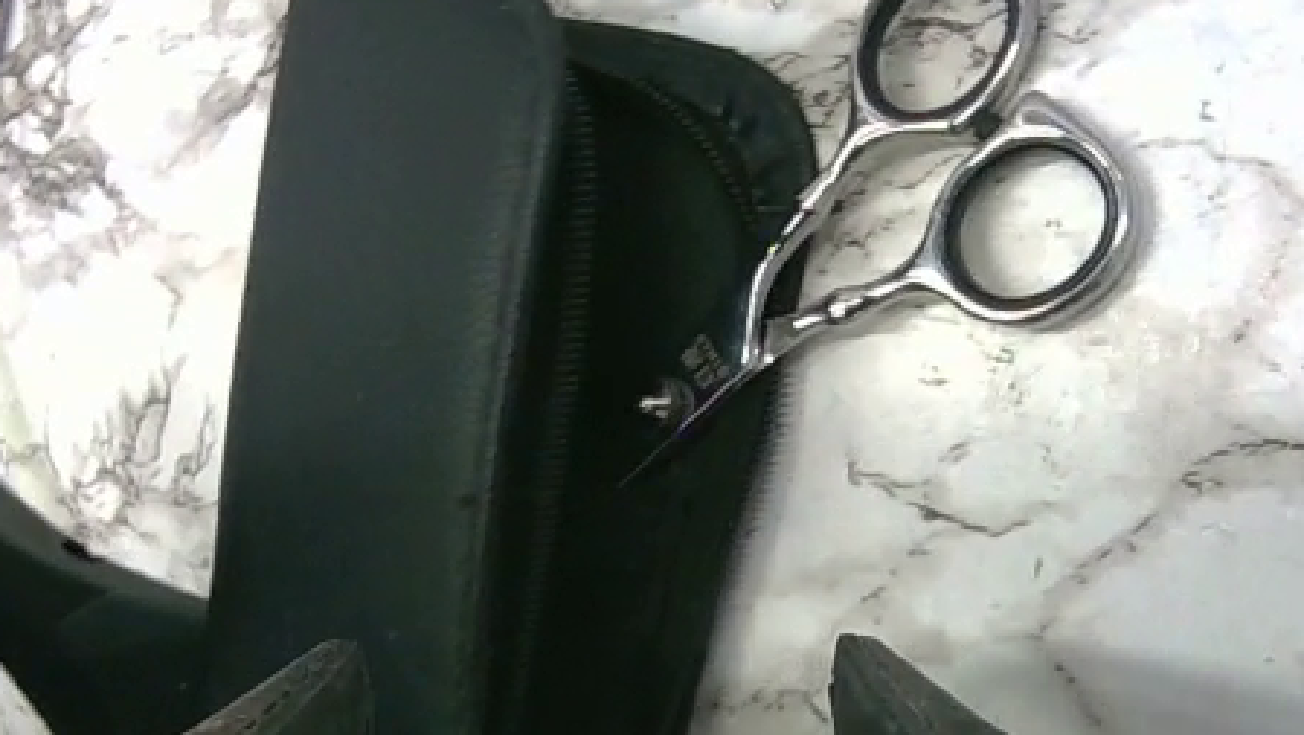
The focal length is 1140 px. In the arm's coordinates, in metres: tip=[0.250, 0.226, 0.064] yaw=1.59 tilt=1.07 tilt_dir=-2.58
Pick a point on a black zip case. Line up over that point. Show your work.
Black zip case: pixel (515, 201)
Where the gripper would land: (813, 629)
Offset right in the image ≈ -0.014 m
Offset up in the image ≈ 0.062 m
Image right, in the arm's axes = (cos(yaw), sin(yaw)) = (cos(1.59), sin(1.59)) = (-0.019, 1.000)
Image up, in the arm's axes = (-sin(yaw), cos(yaw)) = (-1.000, -0.019)
Move = offset right × image right + offset up × image up = -0.014 × (-0.019, 1.000) + 0.062 × (-1.000, -0.019) = (-0.062, -0.015) m
New position = tip + move = (0.250, 0.226) + (-0.062, -0.015) = (0.188, 0.211) m
Distance to move = √((-0.062)² + (-0.015)²) = 0.064 m
Lined up before the move (within 0.02 m)? 0.064 ≥ 0.02, so no
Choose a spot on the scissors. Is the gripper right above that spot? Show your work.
Scissors: pixel (994, 123)
Where the gripper would land: (813, 629)
Offset right in the image ≈ 0.033 m
Offset up in the image ≈ 0.072 m
Image right, in the arm's axes = (cos(yaw), sin(yaw)) = (cos(1.59), sin(1.59)) = (-0.019, 1.000)
Image up, in the arm's axes = (-sin(yaw), cos(yaw)) = (-1.000, -0.019)
Move = offset right × image right + offset up × image up = 0.033 × (-0.019, 1.000) + 0.072 × (-1.000, -0.019) = (-0.073, 0.032) m
New position = tip + move = (0.250, 0.226) + (-0.073, 0.032) = (0.177, 0.258) m
Distance to move = √((-0.073)² + 0.032²) = 0.080 m
Lined up (within 0.02 m)? 0.080 ≥ 0.02, so no
